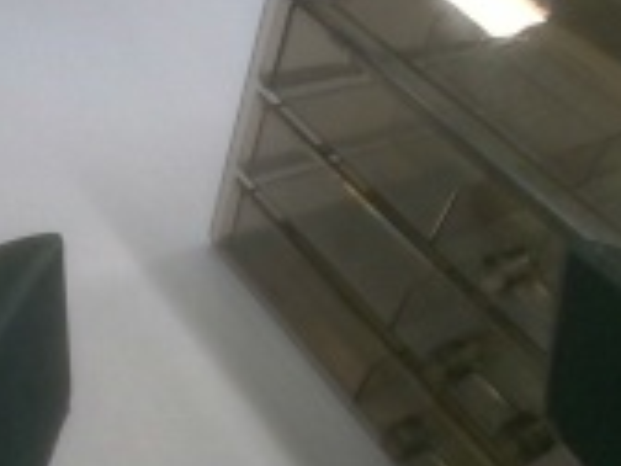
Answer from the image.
What's the range from the camera to the drawer fronts at (452, 345)? In centimetres, please. Leave out the unit.
21.4
